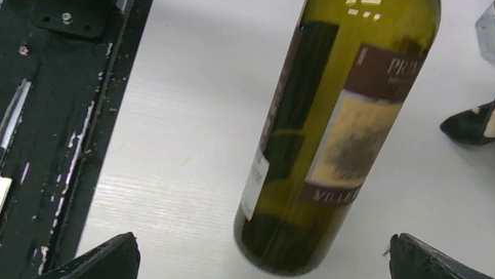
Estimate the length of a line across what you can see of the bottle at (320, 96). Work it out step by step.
Physical span ≈ 6.8 cm
Edges: (279, 80), (390, 125)
Apparent span = √((390 - 279)² + (125 - 80)²) = 120 px
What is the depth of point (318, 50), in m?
0.229
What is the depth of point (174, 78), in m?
0.455
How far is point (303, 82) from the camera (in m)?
0.240
